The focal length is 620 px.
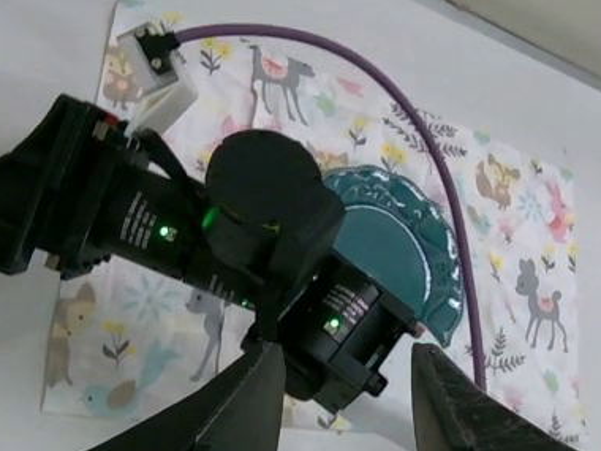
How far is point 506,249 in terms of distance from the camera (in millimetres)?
679

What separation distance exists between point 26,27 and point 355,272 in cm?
34.3

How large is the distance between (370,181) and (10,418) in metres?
0.36

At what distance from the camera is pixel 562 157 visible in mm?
768

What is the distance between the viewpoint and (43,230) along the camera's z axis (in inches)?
13.71

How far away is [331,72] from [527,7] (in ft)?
1.01

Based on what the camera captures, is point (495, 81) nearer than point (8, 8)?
No

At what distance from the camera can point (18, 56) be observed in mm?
516

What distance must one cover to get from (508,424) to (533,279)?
0.64m

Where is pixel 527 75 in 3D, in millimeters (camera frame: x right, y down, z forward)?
(291, -192, 785)

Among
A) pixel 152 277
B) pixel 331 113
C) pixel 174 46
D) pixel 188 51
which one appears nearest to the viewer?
pixel 174 46

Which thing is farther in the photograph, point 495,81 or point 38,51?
point 495,81

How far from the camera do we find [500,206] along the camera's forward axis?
0.69m

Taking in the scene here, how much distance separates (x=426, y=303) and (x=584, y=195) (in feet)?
1.03

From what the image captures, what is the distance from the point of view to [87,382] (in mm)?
462

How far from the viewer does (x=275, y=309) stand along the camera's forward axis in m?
0.35

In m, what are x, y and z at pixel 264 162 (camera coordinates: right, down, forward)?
(-0.017, -0.031, 0.319)

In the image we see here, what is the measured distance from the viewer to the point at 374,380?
35.0 cm

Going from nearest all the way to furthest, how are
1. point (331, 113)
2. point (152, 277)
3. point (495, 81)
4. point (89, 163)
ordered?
point (89, 163) < point (152, 277) < point (331, 113) < point (495, 81)

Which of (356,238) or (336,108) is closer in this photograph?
(356,238)

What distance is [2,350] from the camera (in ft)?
1.47

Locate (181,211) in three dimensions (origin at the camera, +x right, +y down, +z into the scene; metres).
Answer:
(-0.066, -0.007, 0.360)
